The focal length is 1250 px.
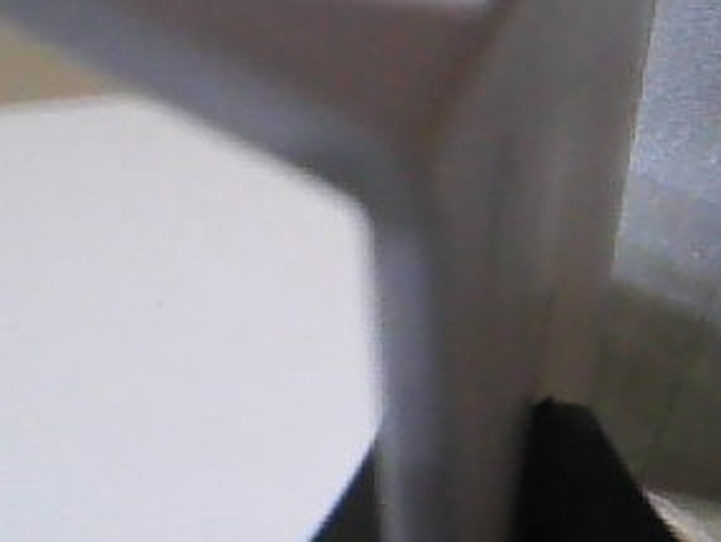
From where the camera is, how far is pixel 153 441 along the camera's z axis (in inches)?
10.93

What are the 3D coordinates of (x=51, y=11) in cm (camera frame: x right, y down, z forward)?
(-2.7, -2.3, 11.1)

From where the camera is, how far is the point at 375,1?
0.12 meters

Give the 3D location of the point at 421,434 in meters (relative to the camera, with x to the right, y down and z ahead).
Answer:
(0.005, 0.014, 0.108)

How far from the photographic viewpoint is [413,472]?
0.332 feet

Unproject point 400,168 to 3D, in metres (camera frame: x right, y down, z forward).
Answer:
(0.004, -0.010, 0.127)

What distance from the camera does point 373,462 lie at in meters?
0.11

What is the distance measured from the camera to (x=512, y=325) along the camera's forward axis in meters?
0.09

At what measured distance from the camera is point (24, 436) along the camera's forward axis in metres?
0.28

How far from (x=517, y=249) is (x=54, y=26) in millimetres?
47

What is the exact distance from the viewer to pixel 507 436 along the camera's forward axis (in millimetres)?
124

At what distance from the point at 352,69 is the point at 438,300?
0.02 meters

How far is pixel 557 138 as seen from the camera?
4.30 inches

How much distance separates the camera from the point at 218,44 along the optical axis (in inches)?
4.61
